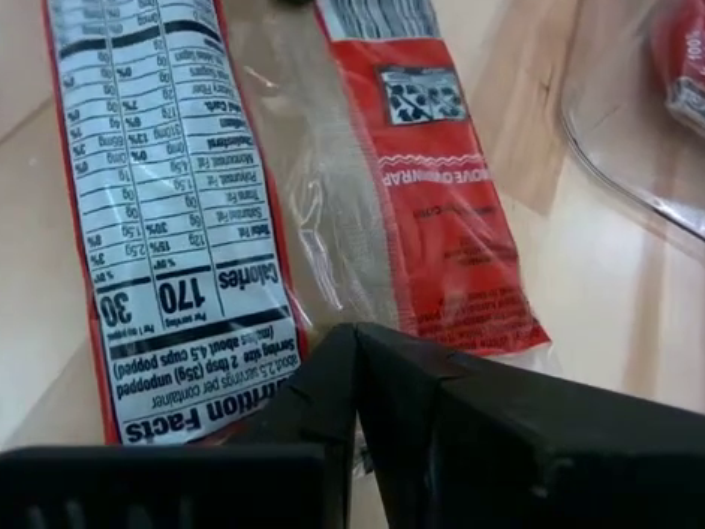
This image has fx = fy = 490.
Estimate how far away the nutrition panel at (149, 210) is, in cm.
11.4
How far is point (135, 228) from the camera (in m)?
0.11
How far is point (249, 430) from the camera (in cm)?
6.2
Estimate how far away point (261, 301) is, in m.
0.11
